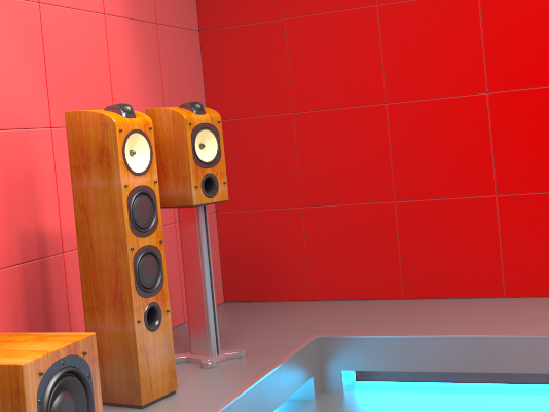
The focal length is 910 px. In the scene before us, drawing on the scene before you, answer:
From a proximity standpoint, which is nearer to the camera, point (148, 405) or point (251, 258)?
point (148, 405)

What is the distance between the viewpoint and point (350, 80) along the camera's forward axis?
4.68 m

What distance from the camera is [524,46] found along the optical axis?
4.36 meters

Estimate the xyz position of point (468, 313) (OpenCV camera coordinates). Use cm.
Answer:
(88, 49, 423)

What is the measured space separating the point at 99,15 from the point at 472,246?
2113mm

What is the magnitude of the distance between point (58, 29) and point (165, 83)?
0.93 m

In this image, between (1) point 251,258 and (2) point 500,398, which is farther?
(1) point 251,258

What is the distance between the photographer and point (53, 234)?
356cm

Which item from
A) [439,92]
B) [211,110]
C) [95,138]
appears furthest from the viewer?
[439,92]

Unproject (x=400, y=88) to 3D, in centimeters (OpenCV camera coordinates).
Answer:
(63, -59, 459)

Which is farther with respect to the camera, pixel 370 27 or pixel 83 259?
pixel 370 27

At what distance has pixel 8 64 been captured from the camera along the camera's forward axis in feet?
11.0

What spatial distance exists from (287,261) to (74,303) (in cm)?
151

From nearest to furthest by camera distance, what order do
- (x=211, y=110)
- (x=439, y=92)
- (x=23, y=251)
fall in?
(x=23, y=251), (x=211, y=110), (x=439, y=92)

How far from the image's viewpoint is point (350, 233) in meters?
4.76

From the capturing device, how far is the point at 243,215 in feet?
16.3

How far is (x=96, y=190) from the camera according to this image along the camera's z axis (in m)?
3.13

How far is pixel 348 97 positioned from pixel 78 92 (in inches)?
59.4

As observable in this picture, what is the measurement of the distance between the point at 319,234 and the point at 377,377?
930mm

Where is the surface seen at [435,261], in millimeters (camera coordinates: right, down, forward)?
(803, 275, 4622)

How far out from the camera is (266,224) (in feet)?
16.1

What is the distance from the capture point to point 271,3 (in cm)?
478

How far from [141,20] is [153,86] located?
1.08 feet
